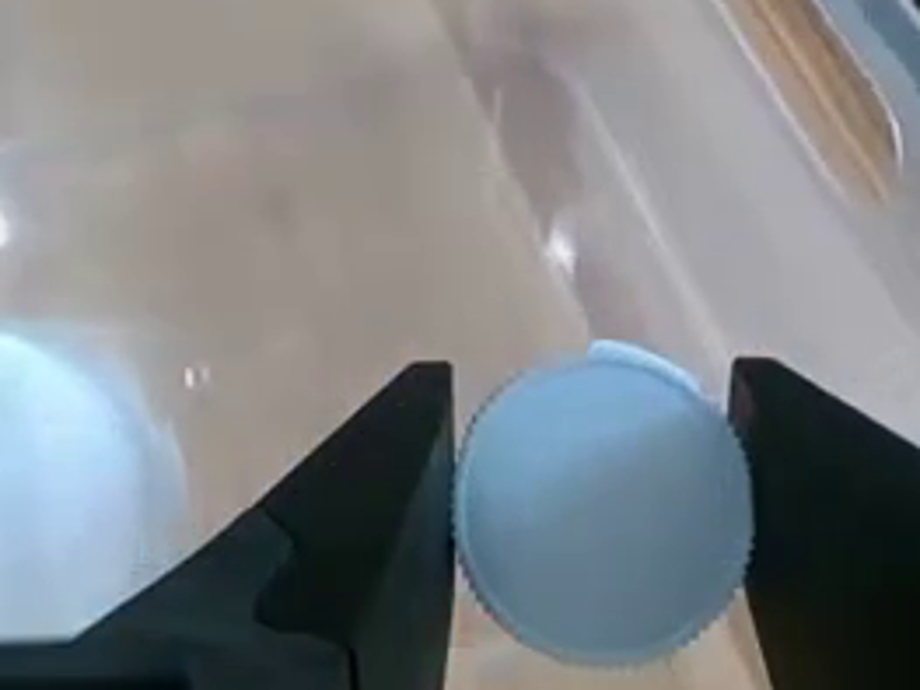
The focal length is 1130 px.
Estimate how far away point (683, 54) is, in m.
0.235
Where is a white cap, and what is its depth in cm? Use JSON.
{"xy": [603, 499], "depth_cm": 9.3}
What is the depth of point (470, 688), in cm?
16.6
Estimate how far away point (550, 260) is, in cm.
20.6
